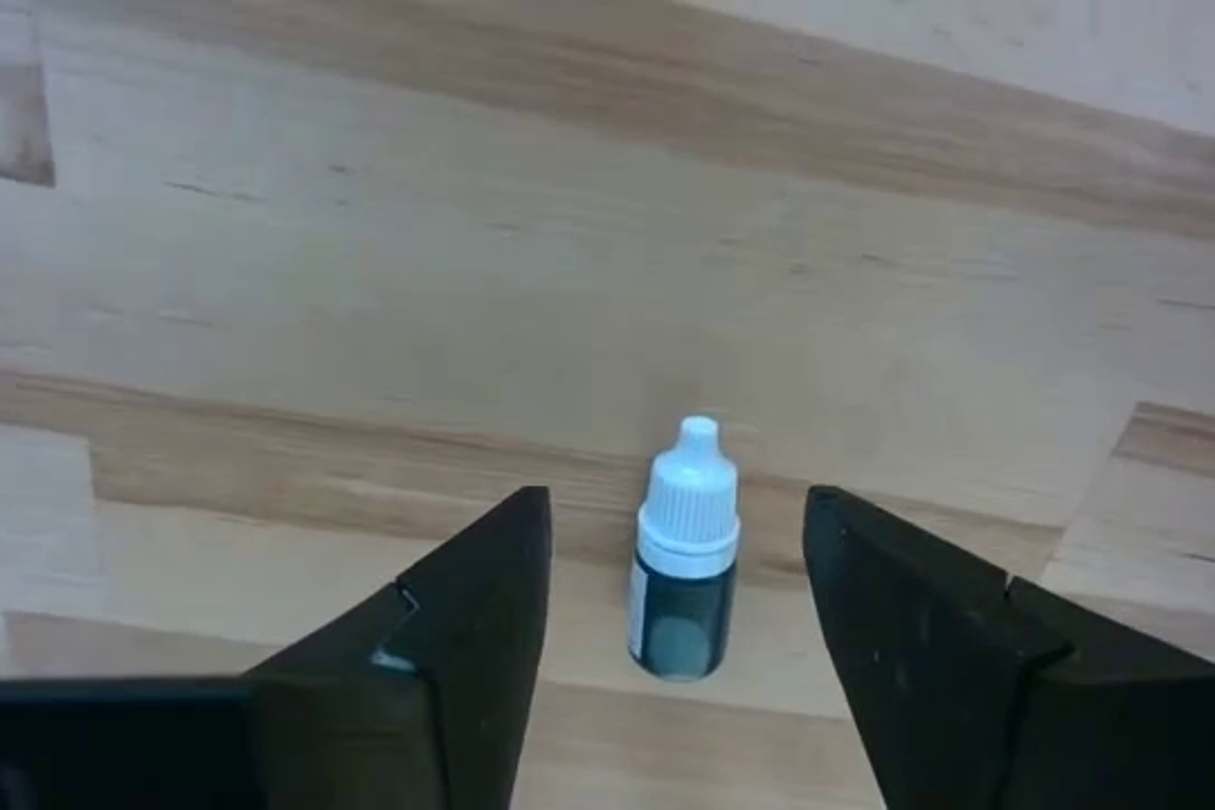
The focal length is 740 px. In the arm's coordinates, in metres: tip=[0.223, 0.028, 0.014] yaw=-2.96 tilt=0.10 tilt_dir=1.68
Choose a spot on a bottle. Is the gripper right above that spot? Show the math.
Bottle: at (685, 561)
Spot straight below the gripper: (688, 477)
Offset right in the picture ≈ 0.000 m
Offset up in the picture ≈ -0.014 m
Picture right, in the arm's axes = (cos(yaw), sin(yaw)) = (cos(-2.96), sin(-2.96)) = (-0.984, -0.181)
Picture up, in the arm's axes = (-sin(yaw), cos(yaw)) = (0.181, -0.984)
Move = offset right × picture right + offset up × picture up = 0.000 × (-0.984, -0.181) + (-0.014) × (0.181, -0.984) = (-0.003, 0.014) m
Goal = tip + move = (0.223, 0.028) + (-0.003, 0.014) = (0.220, 0.042) m
Distance to move = √((-0.003)² + 0.014²) = 0.014 m
Lined up (within 0.02 m)? 0.014 < 0.02, so yes
